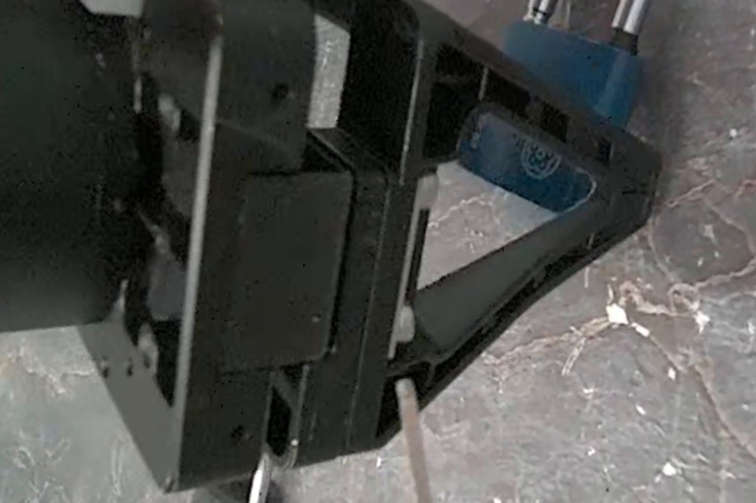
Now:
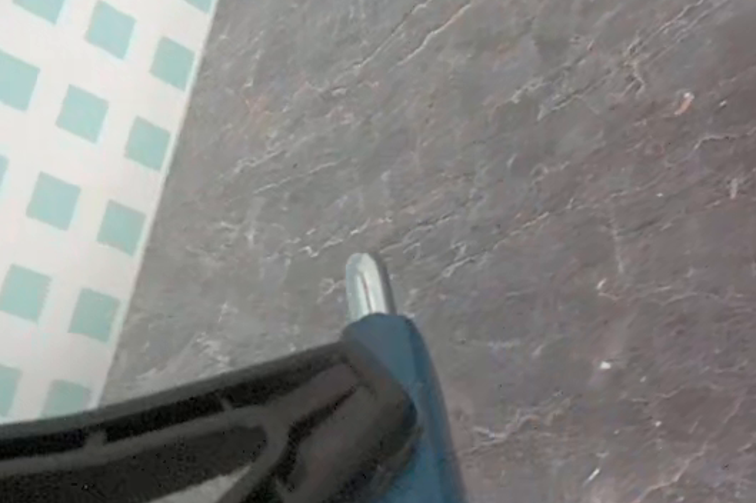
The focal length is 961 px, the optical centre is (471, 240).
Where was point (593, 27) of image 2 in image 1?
out of view
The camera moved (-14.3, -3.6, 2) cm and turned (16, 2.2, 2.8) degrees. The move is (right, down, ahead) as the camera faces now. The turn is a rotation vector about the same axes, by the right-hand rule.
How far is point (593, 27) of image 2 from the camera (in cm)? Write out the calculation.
Same point in image 1: out of view, so can't triangulate
Estimated depth ≈ 38.3 cm
